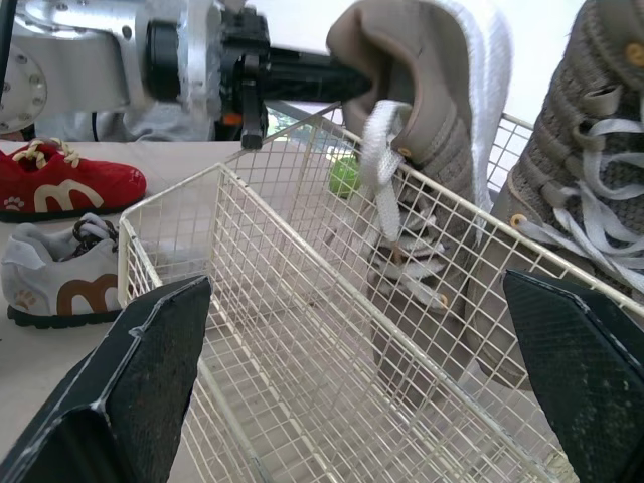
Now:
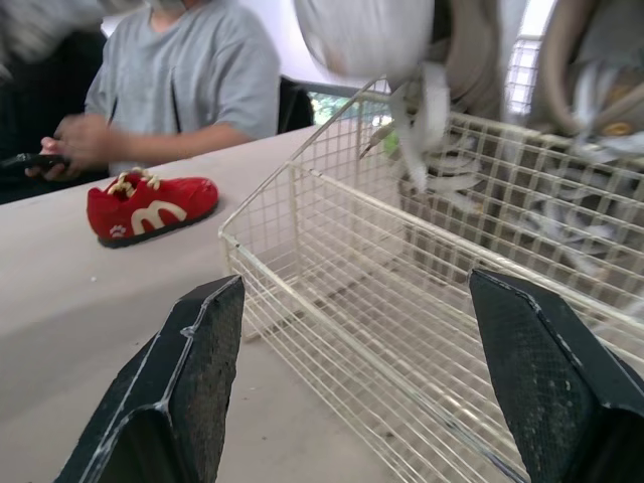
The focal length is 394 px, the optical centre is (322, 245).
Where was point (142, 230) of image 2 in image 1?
[45, 209]
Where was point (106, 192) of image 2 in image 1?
[10, 157]
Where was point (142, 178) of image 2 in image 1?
[59, 151]
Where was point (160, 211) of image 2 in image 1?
[72, 192]
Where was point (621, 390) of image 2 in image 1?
on the gripper
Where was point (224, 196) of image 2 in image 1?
[152, 192]
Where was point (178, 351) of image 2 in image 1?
on the gripper
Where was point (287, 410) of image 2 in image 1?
hidden
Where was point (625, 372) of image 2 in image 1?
on the gripper
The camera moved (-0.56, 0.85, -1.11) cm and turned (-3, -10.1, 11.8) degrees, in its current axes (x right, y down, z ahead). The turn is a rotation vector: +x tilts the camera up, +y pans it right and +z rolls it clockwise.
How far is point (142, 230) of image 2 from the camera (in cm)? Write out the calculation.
Match in image 1: (45, 209)
Lens distortion: small
Without the rotation = (45, 209) rotated by (3, 10.1, -11.8) degrees = (134, 238)
Shift in x = 134 − 142 = -8 px, too small to triangulate
Depth by eye ≈ 45.1 cm
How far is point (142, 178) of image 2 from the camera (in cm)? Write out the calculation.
Match in image 1: (59, 151)
Lens distortion: small
Without the rotation = (59, 151) rotated by (3, 10.1, -11.8) degrees = (133, 184)
Shift in x = 133 − 142 = -9 px, too small to triangulate
Depth by eye ≈ 45.4 cm
